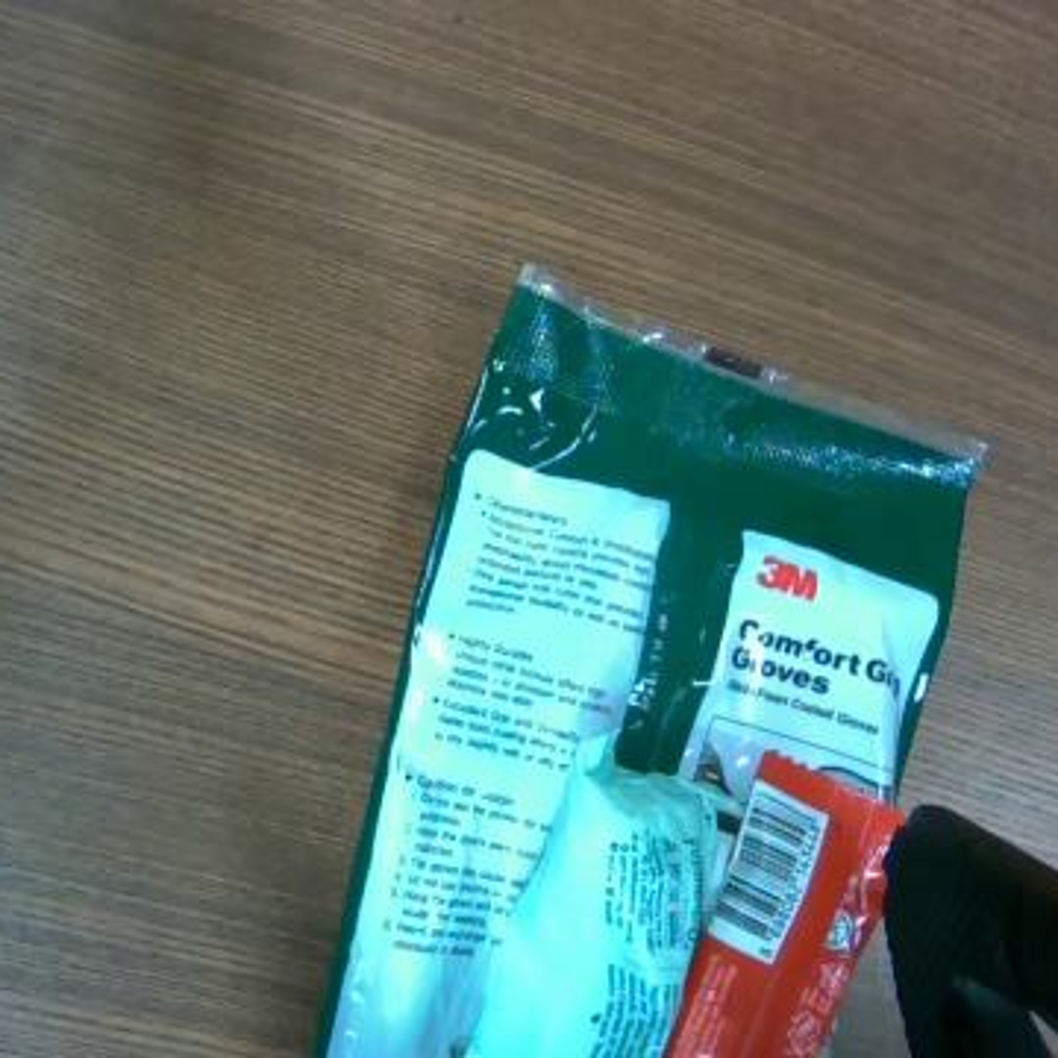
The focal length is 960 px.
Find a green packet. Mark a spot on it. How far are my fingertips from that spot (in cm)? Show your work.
Where the fingertips would meet: pixel (380, 868), depth ~ 9.5 cm
Green packet: pixel (692, 577), depth ~ 23.1 cm
Ahead = object depth - fingertip depth = 23.1 - 9.5 = 13.6 cm
Right of the fingertips ~ 7.4 cm
Down from the fingertips ~ -2.2 cm
Total distance = sqrt(ahead**2 + right**2 + down**2) = sqrt(13.6**2 + 7.4**2 + (-2.2)**2) = 15.6 cm
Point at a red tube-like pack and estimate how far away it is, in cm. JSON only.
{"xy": [803, 900], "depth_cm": 18.8}
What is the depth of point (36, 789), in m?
0.217
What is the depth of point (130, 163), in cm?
23.5
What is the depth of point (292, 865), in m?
0.224
